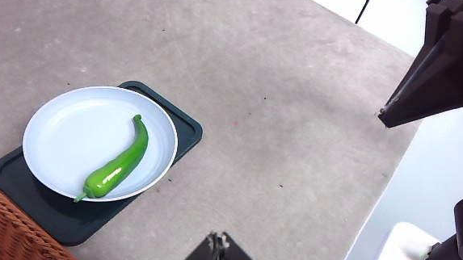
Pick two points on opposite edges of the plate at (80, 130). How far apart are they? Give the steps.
True size ≈ 20.0 cm
Edges: (23, 144), (177, 144)
Apparent size = 177 - 23 = 154 px
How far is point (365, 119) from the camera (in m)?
0.667
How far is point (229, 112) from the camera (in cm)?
61.8
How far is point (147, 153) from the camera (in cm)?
52.9
